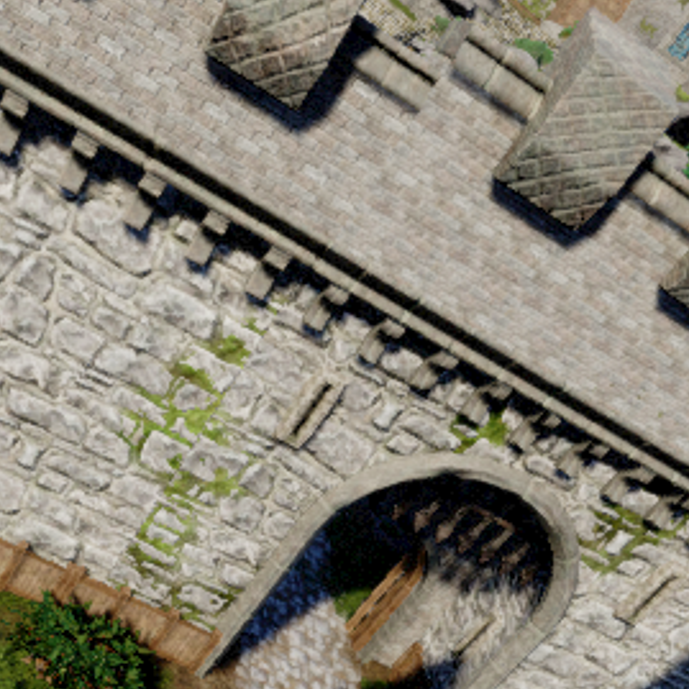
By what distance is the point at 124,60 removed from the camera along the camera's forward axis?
10.5m

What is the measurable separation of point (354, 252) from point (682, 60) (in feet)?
154

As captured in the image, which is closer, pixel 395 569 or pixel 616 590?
pixel 616 590

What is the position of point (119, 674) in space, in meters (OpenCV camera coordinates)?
(-3.81, 5.58, 12.98)

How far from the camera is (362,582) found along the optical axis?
69.5ft

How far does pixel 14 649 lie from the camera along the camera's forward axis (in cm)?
1299

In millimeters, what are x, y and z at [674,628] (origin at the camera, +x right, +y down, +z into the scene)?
(6163, 5439, 15660)

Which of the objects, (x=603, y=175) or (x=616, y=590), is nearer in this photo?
(x=603, y=175)

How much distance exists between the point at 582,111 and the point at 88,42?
6.15 meters

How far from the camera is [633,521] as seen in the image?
14.6 metres

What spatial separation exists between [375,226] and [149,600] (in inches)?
315

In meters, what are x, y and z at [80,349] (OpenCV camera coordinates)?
(-4.13, 0.12, 12.44)

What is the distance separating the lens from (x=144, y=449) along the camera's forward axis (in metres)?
13.2

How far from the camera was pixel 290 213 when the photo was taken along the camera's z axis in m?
11.4

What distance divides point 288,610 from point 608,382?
9.48m

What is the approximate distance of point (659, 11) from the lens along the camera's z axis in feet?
166

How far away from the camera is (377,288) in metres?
12.0

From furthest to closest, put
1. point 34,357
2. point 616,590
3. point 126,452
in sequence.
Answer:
1. point 616,590
2. point 126,452
3. point 34,357

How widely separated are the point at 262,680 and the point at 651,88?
12.4 metres

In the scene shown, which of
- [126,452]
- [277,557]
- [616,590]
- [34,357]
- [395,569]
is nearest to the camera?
[34,357]

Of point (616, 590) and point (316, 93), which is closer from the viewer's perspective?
point (316, 93)

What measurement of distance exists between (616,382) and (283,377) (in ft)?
16.6

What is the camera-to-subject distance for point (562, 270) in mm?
12071
